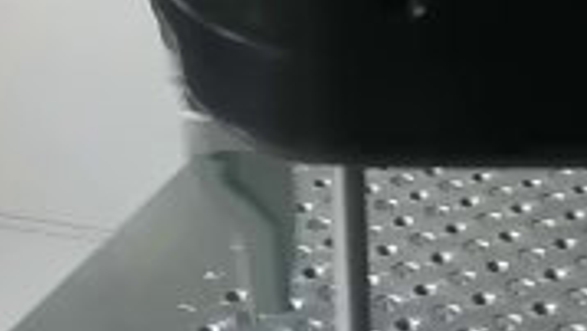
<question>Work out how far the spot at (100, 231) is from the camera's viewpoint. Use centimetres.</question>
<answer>162.1 centimetres</answer>
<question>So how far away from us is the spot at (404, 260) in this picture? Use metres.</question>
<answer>0.345 metres</answer>
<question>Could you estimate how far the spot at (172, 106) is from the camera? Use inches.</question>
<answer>56.7 inches</answer>
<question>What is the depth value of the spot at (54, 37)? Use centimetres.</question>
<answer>146.1 centimetres</answer>
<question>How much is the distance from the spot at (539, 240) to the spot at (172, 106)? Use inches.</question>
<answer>44.5 inches</answer>
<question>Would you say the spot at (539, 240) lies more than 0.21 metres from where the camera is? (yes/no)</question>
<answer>yes</answer>
